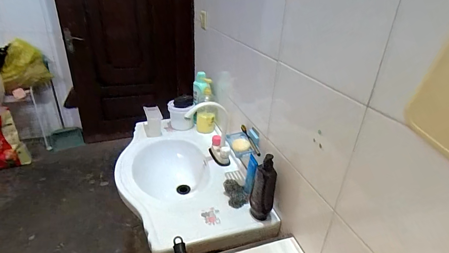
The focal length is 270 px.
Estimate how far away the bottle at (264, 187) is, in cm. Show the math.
Edge pixels: (267, 153), (259, 220)
Actual size ≈ 20.5 cm
Size in pixels = √((267 - 259)² + (220 - 153)²) = 67 px
Distance from the camera = focal length × actual size / size in pixels = 270 × 20.5 / 67 = 82.6 cm
